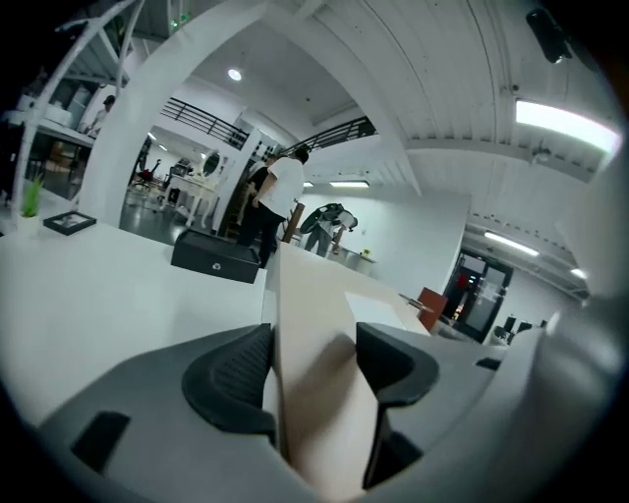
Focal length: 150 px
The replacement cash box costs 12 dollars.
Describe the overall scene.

A wide-angle view shows a bright, white-walled indoor space with an upper level behind dark railings. Light-coloured work surfaces fill the foreground, with a black box, a small dark tray-like item and a green plant on the left. A few people are standing further back, and long lights hang from the ceiling on the right.

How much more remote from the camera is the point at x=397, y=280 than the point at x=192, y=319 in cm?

245 cm

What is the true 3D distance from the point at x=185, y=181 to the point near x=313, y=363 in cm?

334 cm

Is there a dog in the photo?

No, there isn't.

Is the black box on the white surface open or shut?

It is shut.

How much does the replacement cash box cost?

The replacement cash box costs 12 dollars.

